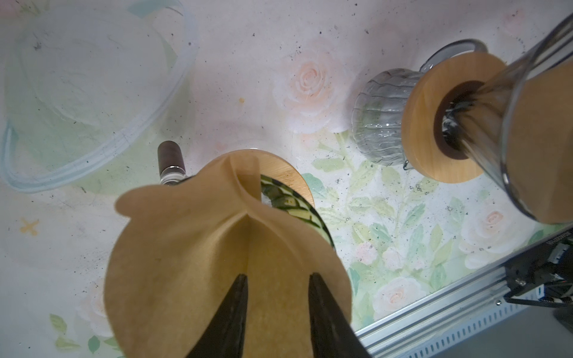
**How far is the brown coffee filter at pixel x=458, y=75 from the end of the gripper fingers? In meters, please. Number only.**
0.199

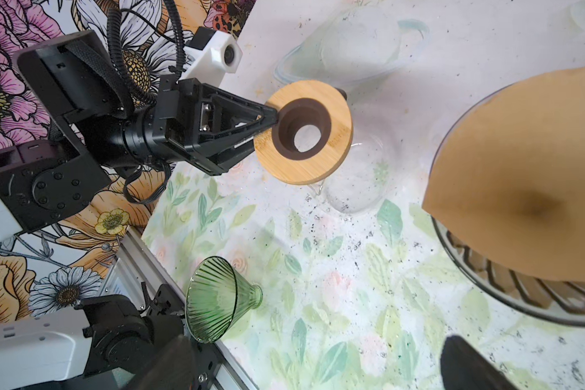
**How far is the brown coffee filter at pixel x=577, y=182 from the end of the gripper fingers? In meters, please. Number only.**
0.163

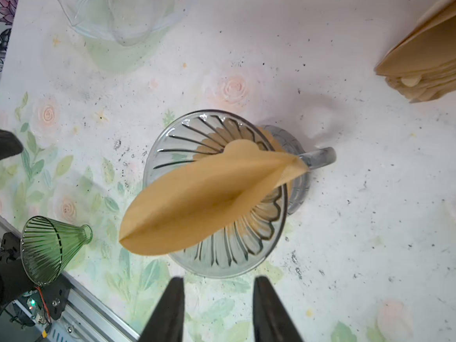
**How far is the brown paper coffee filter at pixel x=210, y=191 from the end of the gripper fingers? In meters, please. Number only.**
0.060

